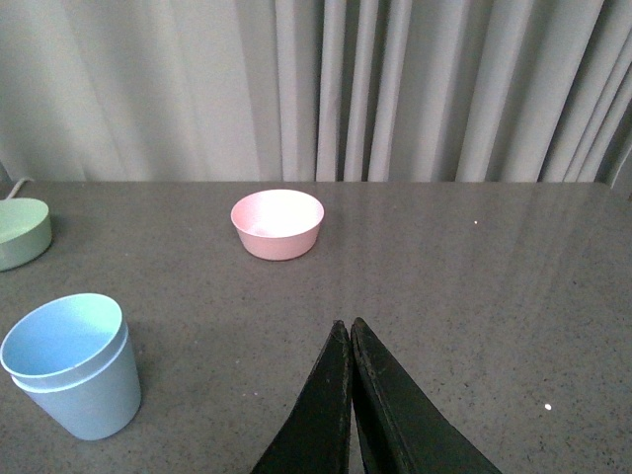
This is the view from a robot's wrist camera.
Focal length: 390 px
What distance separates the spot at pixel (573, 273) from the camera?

Approx. 0.48 meters

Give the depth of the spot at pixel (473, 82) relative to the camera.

Approx. 0.62 meters

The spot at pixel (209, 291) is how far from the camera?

Approx. 0.44 meters

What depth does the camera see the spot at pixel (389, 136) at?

Approx. 0.63 meters

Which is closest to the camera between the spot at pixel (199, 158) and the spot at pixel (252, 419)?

The spot at pixel (252, 419)

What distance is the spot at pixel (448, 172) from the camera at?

Approx. 0.70 meters

